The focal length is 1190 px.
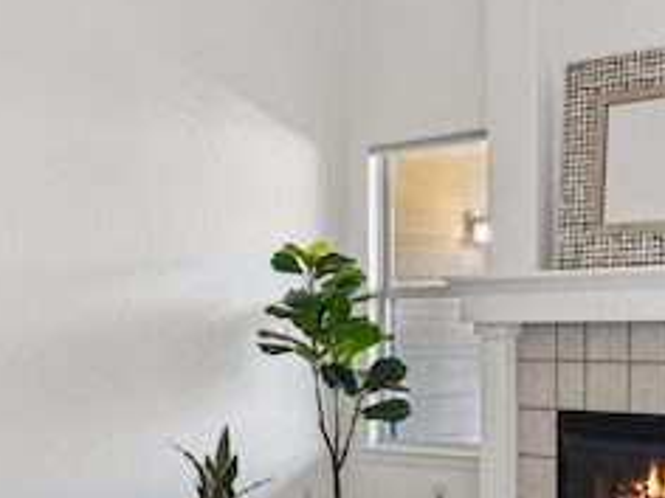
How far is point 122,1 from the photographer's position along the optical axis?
524 centimetres

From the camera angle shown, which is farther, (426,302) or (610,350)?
(426,302)

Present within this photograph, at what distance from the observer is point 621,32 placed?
5104 mm

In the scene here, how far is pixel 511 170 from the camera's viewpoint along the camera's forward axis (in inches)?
209

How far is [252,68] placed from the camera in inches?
228

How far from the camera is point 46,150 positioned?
4.90 metres

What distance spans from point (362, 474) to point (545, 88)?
2.14 metres

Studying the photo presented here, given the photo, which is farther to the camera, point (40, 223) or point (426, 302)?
point (426, 302)

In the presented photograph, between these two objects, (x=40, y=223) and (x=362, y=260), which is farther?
(x=362, y=260)

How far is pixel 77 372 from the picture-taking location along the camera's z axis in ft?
16.2

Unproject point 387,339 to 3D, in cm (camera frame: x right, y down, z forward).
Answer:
(26, 43, 562)

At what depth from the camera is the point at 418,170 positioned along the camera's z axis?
6.07 meters

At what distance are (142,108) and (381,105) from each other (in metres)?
1.36

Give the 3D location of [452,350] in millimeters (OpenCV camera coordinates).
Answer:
(597, 507, 5880)

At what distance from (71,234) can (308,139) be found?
154 cm

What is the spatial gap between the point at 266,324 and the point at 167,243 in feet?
2.36

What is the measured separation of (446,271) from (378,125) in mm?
828

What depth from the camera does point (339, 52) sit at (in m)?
6.30

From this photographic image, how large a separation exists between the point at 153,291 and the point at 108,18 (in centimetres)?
117

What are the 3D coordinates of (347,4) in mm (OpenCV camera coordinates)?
(84, -1264, 6322)

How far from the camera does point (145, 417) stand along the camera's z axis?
5.18 m
